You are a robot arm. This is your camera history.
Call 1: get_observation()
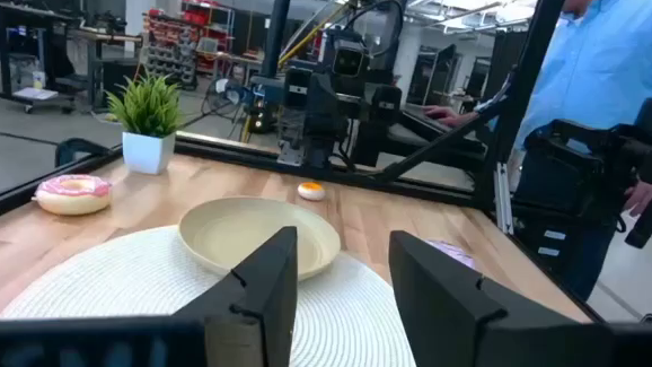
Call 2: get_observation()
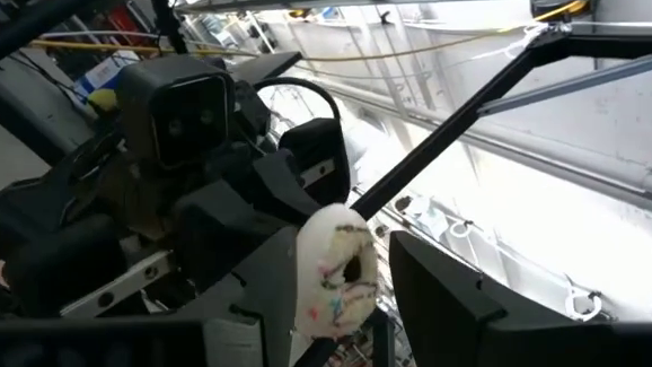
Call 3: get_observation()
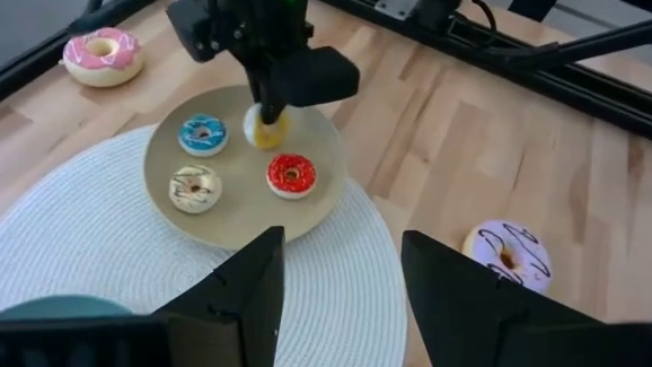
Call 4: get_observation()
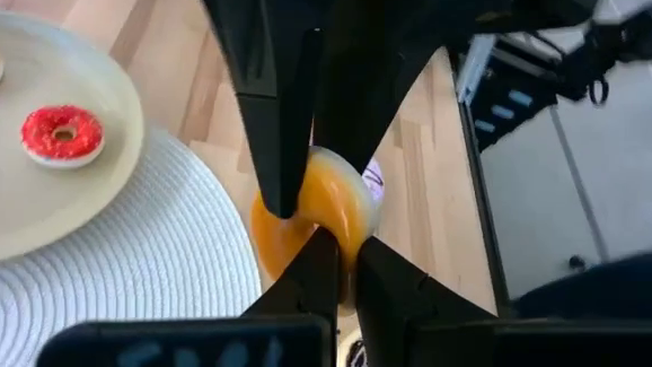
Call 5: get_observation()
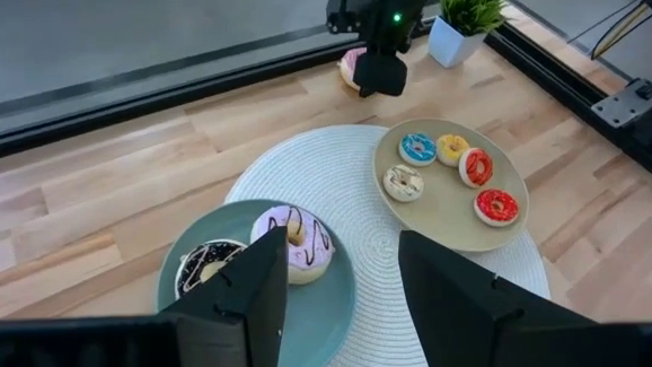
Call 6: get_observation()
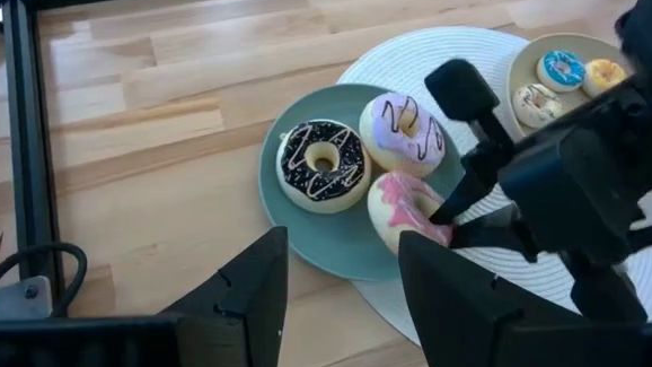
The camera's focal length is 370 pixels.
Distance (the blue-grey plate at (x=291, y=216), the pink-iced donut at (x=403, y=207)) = 0.1 m
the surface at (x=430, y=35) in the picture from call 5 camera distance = 0.7 m
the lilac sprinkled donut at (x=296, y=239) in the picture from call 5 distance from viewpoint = 0.3 m
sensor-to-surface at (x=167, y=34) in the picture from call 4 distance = 0.4 m
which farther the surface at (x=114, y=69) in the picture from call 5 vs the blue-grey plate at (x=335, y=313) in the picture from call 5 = The surface at (x=114, y=69) in the picture from call 5
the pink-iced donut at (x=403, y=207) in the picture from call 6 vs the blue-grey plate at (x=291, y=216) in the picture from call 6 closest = The pink-iced donut
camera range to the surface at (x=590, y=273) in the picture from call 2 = 3.7 m
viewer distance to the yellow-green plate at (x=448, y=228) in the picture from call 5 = 0.4 m
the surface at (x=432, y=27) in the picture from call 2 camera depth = 2.9 m
